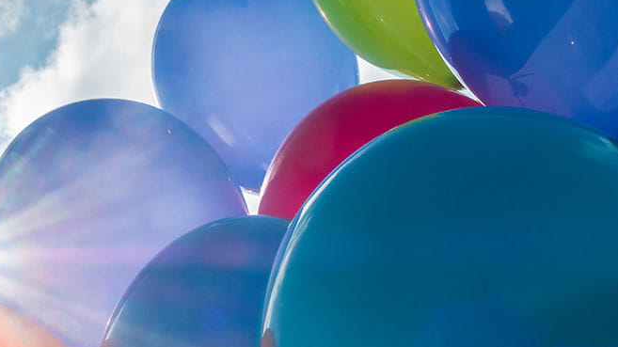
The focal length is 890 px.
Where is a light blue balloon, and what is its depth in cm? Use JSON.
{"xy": [94, 211], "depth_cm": 88.5}
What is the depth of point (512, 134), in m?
0.57
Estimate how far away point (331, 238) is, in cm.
56.4
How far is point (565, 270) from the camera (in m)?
0.52
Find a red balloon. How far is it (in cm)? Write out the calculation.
Position in the image: (345, 135)
Endpoints: (258, 205), (428, 84)
Span in pixels = sqrt((428 - 258)^2 + (205 - 84)^2) = 209 px
Real span ≈ 20.5 cm
Depth = focal length * real span / span in pixels = 890 * 20.5 / 209 = 87.3 cm
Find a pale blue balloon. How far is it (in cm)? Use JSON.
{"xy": [246, 59], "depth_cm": 104.1}
